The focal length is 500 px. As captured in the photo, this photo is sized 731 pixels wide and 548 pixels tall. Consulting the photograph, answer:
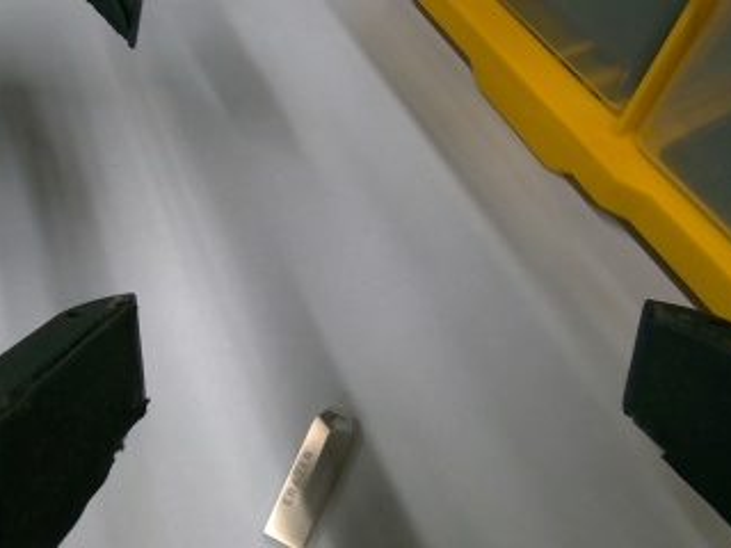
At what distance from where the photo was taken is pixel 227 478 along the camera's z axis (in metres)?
0.142

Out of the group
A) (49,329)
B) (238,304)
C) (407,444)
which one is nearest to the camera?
(49,329)

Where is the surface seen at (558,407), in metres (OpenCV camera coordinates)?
(0.056, 0.039, 0.150)

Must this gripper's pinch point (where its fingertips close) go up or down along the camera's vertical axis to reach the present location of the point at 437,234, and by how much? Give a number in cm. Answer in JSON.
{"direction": "up", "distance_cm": 2.1}

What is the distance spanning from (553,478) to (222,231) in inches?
5.27

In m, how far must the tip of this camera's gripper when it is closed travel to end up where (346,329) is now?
0.052

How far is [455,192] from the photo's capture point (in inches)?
7.34

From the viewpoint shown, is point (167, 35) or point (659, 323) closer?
point (659, 323)

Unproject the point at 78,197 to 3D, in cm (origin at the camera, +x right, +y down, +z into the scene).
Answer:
(-11.5, -3.1, 19.0)

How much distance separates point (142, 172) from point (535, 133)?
0.501 feet

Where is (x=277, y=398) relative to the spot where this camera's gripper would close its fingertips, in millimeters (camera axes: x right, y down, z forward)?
(-29, 32, 40)

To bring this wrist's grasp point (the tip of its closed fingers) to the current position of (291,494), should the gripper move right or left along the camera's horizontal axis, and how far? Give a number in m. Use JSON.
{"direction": "left", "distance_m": 0.022}

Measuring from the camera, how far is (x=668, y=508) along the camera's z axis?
13.7cm

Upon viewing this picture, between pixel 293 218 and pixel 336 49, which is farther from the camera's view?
pixel 336 49

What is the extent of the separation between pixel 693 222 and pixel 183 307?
0.527 feet

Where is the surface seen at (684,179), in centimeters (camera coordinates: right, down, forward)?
(9.3, -2.8, 15.2)

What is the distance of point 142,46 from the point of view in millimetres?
232

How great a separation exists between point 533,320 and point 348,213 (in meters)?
0.074

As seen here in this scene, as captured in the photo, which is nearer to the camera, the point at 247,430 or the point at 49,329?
the point at 49,329

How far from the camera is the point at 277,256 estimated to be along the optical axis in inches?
6.92

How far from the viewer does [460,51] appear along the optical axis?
0.221 metres

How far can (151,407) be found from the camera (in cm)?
15.1

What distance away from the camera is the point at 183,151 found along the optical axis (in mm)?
200

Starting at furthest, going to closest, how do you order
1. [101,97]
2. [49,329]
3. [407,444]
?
[101,97], [407,444], [49,329]

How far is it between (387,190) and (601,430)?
0.105m

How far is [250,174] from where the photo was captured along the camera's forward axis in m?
0.193
